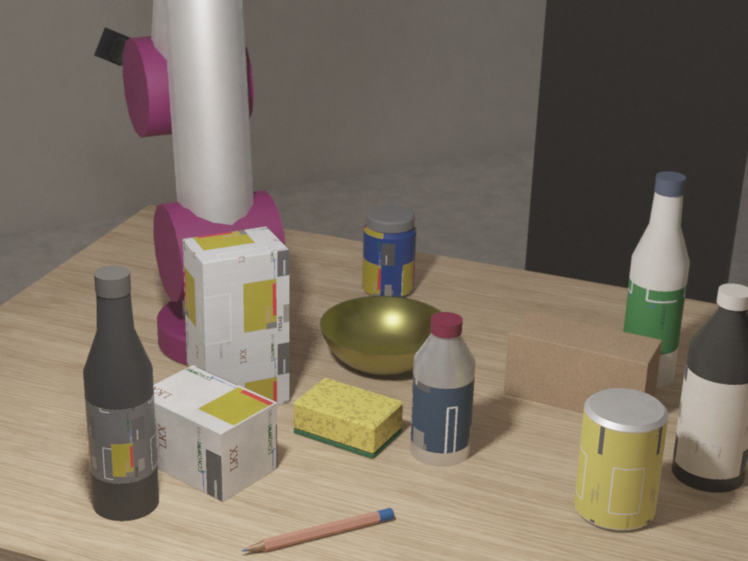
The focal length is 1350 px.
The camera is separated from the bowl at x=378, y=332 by 1.5 m.
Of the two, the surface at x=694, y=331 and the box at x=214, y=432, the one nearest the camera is the box at x=214, y=432.
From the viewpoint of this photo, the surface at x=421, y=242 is 4.0 m away.
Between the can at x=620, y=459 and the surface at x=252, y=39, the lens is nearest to the can at x=620, y=459.
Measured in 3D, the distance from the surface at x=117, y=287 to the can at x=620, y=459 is 0.5 m.
